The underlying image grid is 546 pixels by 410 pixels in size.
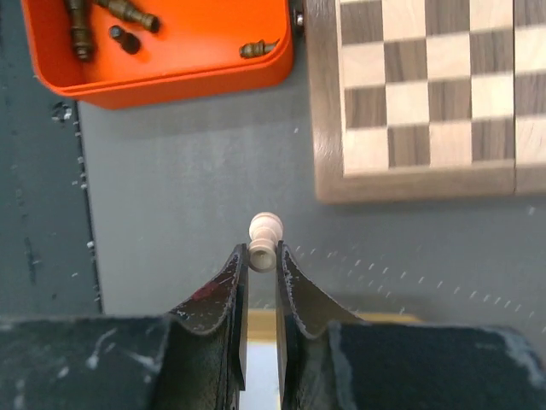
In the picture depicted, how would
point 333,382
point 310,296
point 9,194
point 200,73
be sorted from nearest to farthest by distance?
point 333,382
point 310,296
point 200,73
point 9,194

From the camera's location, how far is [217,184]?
11.32 inches

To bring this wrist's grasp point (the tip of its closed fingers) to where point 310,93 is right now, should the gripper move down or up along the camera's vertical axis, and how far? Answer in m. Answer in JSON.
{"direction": "up", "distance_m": 0.106}

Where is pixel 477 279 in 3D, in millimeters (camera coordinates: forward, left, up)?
(270, -167, -59)

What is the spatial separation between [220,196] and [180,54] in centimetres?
12.4

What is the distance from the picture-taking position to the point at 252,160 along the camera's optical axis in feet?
0.927

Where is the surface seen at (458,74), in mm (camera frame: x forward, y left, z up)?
(236, -133, 95)

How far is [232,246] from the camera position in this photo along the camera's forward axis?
0.291 meters

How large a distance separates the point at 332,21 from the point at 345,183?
11.9 centimetres

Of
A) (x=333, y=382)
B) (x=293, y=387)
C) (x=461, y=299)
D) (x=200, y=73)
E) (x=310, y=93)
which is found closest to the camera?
(x=333, y=382)

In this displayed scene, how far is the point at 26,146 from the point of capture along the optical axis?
30.0 cm

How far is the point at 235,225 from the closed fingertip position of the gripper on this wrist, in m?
0.143

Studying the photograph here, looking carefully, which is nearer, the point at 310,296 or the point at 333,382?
the point at 333,382

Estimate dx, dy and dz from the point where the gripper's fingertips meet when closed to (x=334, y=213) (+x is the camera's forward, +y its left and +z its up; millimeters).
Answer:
(130, -55, 16)

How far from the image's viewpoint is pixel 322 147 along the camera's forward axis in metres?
0.252

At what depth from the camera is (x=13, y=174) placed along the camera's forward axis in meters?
0.302

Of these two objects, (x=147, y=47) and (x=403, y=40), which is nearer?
(x=403, y=40)

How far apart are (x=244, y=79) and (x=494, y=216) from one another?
224 millimetres

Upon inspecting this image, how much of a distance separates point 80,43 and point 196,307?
285 mm

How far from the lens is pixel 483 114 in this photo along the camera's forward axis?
0.237 metres

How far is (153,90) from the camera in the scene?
25.1cm

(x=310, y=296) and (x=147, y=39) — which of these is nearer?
(x=310, y=296)

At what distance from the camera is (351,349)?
0.033 meters

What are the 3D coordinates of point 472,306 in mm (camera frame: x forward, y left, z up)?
(273, -164, -81)

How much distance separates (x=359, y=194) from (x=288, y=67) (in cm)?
11.3

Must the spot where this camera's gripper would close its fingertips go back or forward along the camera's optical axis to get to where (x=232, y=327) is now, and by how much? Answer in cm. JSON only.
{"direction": "back", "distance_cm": 8.3}

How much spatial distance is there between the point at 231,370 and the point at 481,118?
257 millimetres
